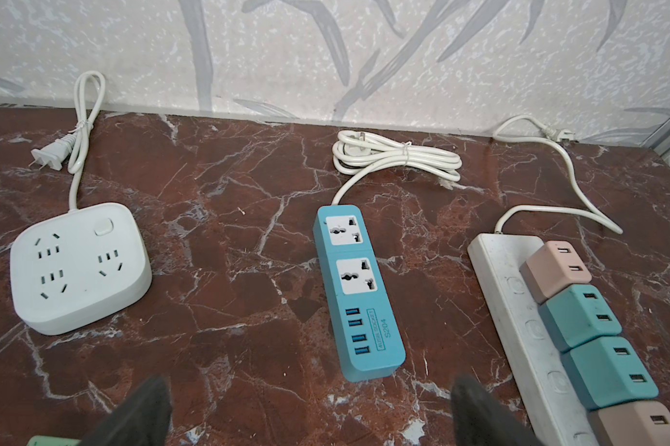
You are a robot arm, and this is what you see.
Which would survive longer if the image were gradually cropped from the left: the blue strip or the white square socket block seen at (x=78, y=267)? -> the blue strip
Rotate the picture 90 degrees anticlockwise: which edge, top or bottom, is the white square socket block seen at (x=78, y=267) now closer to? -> bottom
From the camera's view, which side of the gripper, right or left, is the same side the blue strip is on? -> right
